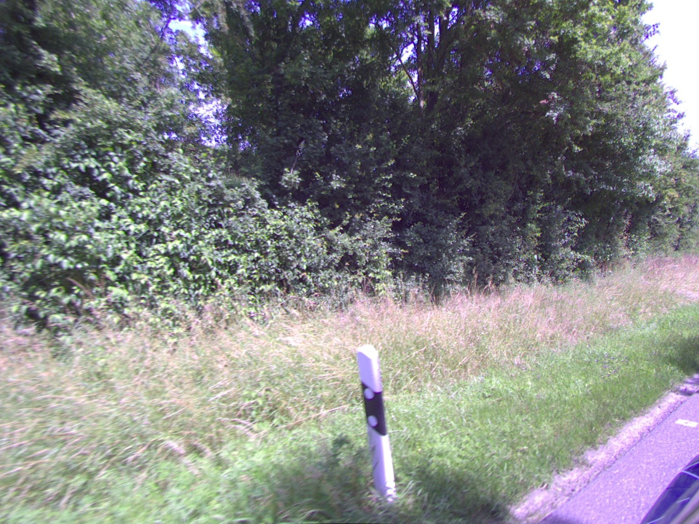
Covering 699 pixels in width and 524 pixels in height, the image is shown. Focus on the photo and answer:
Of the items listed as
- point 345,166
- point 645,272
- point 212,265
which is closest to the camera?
point 212,265

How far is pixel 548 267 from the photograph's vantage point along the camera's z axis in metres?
13.2

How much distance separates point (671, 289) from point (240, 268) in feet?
52.1

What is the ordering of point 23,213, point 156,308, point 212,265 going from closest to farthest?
point 23,213 < point 156,308 < point 212,265

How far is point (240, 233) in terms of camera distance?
6.31 m

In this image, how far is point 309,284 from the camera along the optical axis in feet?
24.0

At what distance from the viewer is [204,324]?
573 centimetres

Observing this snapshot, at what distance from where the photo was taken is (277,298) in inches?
284

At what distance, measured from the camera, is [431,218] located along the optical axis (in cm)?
977

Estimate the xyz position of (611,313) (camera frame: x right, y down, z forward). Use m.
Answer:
(6.09, 1.16, 10.14)

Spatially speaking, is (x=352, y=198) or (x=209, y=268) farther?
(x=352, y=198)

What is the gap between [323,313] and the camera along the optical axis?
23.2 ft

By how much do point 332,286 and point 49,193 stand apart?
423 cm

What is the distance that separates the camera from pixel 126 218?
5397 millimetres

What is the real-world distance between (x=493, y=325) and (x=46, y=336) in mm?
6303

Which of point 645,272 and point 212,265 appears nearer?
point 212,265

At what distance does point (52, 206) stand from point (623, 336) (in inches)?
359

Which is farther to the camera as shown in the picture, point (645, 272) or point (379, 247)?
point (645, 272)

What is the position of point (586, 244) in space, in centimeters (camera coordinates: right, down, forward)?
(799, -57, 1465)

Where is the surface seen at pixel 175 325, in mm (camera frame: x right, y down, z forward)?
(-2246, 783, 5599)

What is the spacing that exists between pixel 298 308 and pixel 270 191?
6.53 ft

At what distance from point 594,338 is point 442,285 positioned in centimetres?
299

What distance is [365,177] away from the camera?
320 inches
